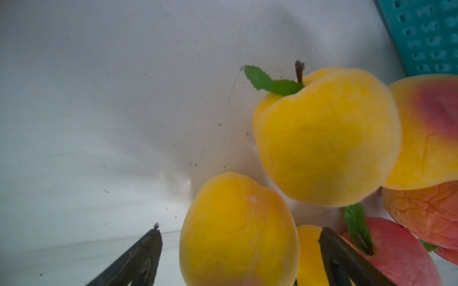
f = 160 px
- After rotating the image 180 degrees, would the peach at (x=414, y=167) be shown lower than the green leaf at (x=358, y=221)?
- yes
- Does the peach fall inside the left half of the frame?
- no
